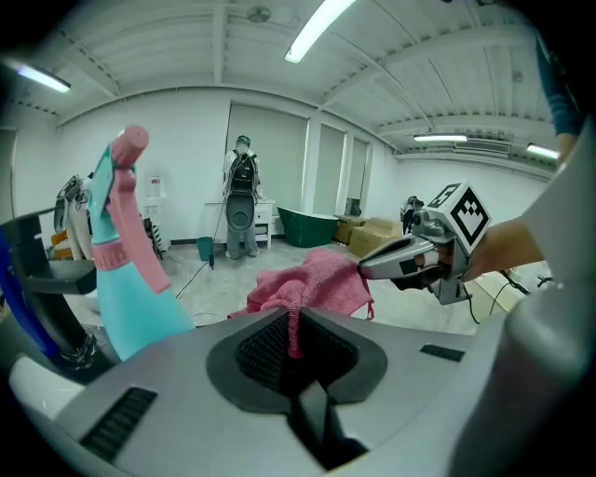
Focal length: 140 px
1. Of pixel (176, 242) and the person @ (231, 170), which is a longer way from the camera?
pixel (176, 242)
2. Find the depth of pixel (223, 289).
1.32 m
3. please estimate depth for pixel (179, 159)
1.75 m
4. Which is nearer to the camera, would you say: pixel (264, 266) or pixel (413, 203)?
pixel (264, 266)
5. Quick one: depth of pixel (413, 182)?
3.46 m
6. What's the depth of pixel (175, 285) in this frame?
1.22 m
